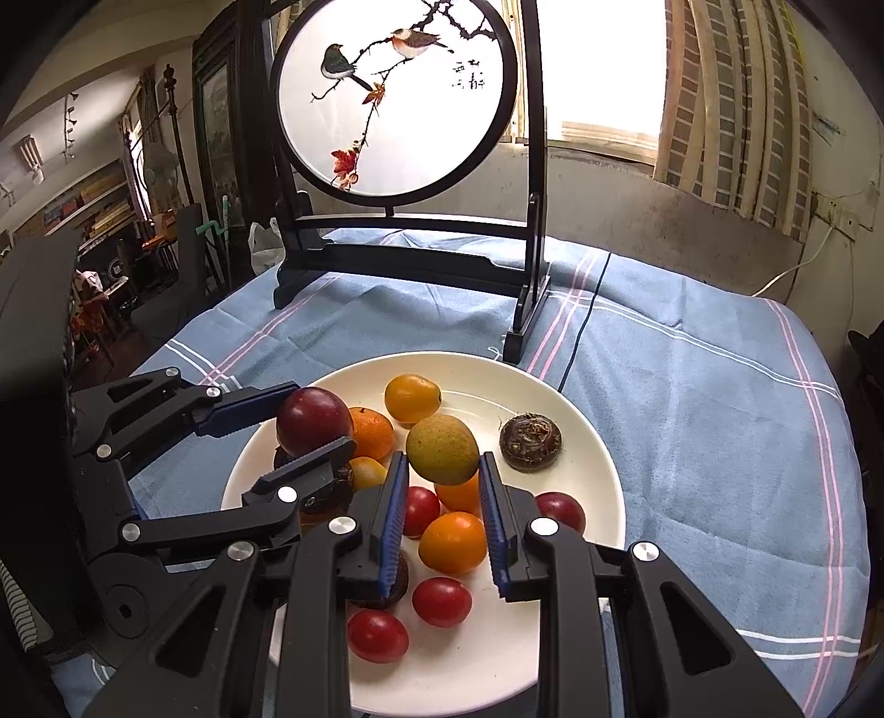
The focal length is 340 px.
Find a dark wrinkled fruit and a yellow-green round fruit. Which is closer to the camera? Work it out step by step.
Dark wrinkled fruit: pixel (529, 437), depth ≈ 21.9 cm
Yellow-green round fruit: pixel (440, 444), depth ≈ 11.5 cm
Depths: 11.5 < 21.9
Answer: yellow-green round fruit
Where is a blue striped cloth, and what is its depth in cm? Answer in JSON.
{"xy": [713, 402], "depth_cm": 25.3}
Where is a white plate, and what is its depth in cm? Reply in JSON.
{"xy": [477, 664], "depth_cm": 13.0}
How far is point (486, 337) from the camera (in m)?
0.352
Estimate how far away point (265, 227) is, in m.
1.294
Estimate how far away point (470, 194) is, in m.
0.985
